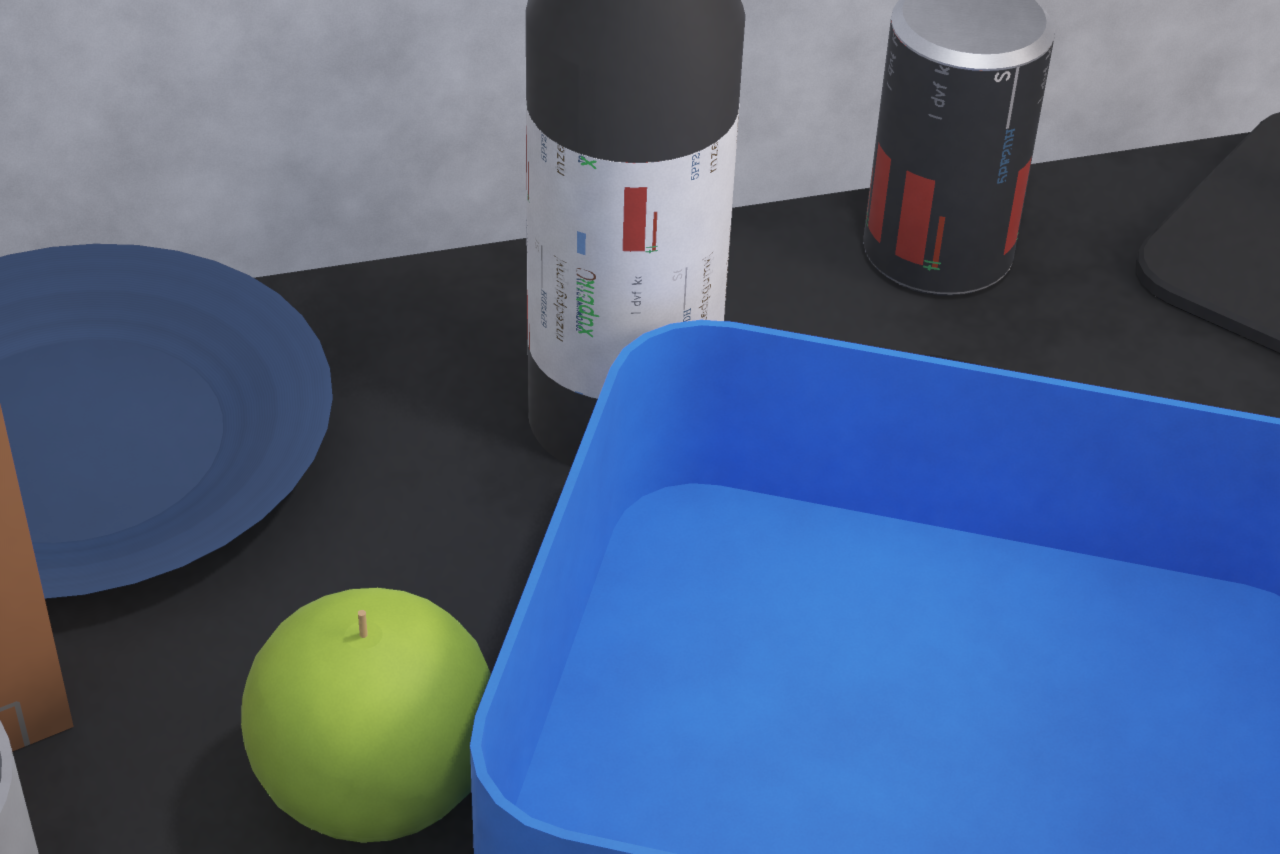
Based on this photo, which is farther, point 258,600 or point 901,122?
point 901,122

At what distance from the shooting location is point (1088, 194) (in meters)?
0.99

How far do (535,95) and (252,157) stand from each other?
43.9 cm

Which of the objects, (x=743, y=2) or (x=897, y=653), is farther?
(x=743, y=2)

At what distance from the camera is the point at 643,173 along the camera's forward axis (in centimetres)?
75.0

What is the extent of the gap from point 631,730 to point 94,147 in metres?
0.53

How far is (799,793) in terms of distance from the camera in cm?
73.3

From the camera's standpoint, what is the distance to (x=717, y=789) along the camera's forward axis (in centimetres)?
73.3

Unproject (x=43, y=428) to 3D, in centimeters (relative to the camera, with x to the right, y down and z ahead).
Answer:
(-23.4, 0.1, 85.3)

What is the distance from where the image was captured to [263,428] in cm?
84.7

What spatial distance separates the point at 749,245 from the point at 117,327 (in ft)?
0.90

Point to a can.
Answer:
(955, 140)

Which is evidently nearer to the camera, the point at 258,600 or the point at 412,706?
the point at 412,706

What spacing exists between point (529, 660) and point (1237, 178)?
46.2 centimetres

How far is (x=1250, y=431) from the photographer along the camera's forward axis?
0.76 metres

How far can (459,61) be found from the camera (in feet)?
3.78

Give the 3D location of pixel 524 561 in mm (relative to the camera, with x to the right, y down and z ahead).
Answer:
(-43, 50, 813)

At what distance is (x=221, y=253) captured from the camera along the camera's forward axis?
119.3cm
